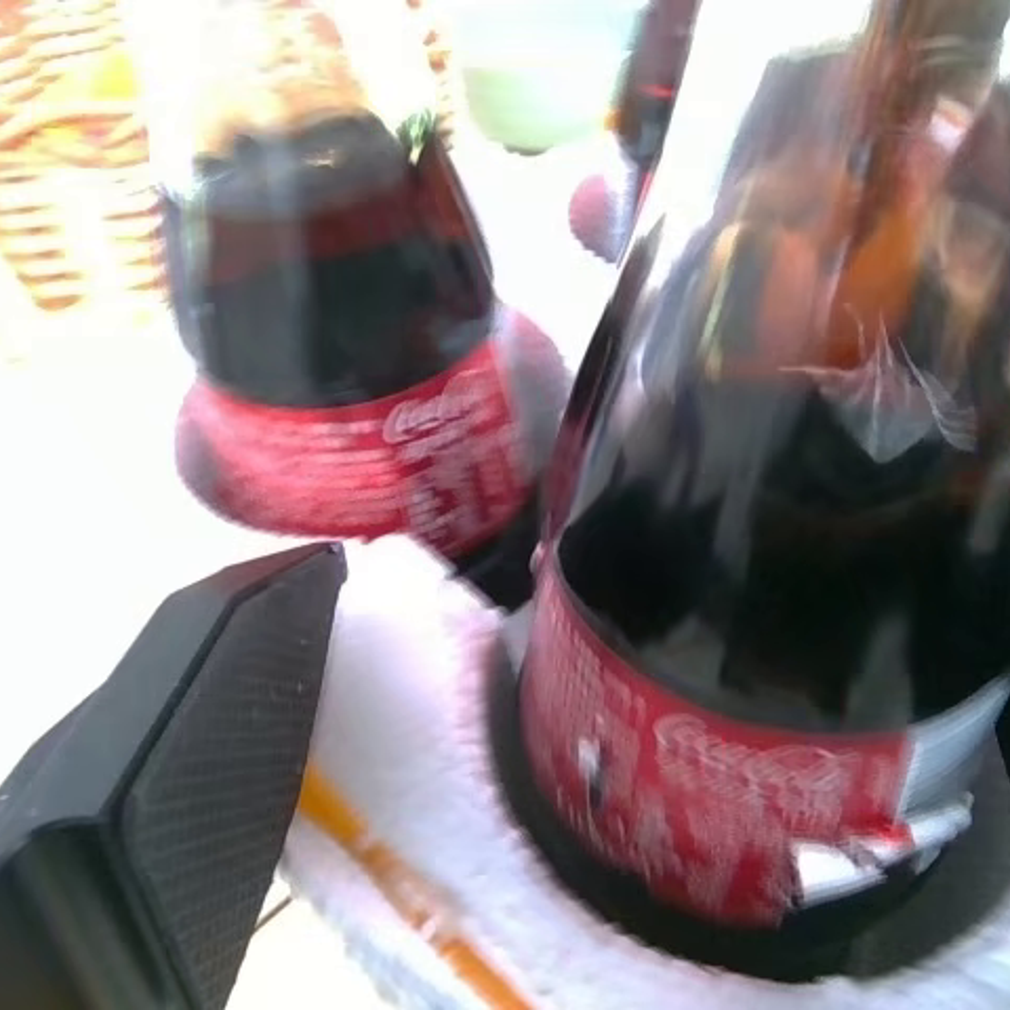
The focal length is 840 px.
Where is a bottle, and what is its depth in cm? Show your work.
Position in the image: (371, 398)
Edges: (176, 320), (492, 287)
Apparent size = √((492 - 176)² + (320 - 287)²) = 318 px
True size ≈ 4.4 cm
Depth = focal length × true size / apparent size = 840 × 4.4 / 318 = 11.6 cm
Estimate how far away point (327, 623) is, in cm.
9.5
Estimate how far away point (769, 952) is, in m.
0.076
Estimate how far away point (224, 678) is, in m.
0.070
